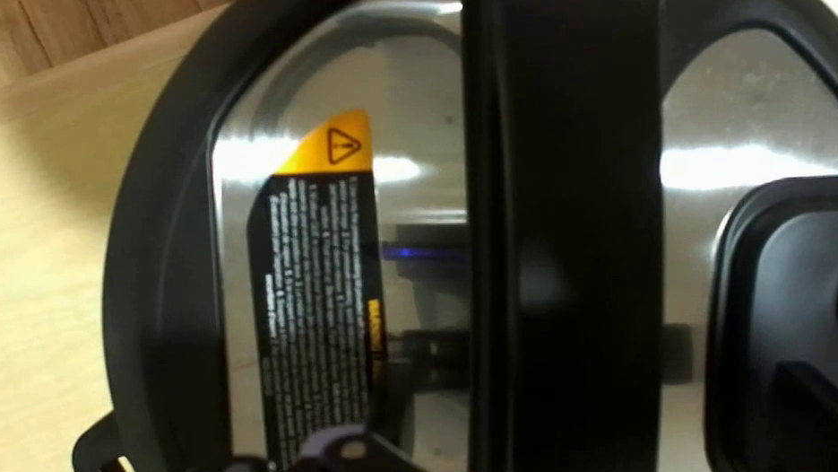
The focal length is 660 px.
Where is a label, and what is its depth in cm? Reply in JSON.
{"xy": [315, 263], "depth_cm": 17.0}
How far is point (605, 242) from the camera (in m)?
0.13
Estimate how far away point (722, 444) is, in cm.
18.4
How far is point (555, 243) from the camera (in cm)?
13.1
